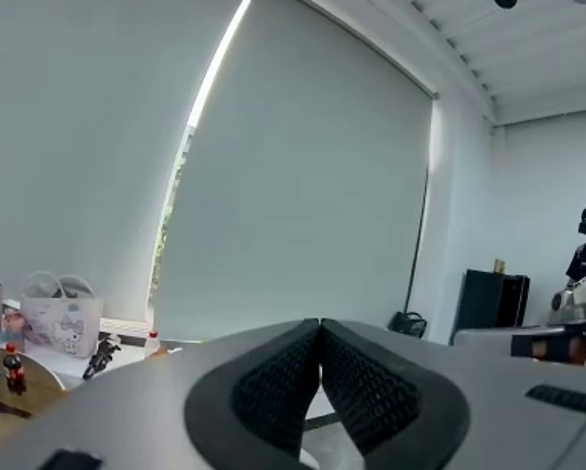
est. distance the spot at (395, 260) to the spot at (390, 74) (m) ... 1.43
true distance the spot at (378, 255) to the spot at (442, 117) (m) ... 1.37
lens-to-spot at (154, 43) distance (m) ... 0.82
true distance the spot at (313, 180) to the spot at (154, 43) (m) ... 1.09
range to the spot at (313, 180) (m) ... 1.23
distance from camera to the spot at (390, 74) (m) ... 1.42
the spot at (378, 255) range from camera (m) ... 1.50
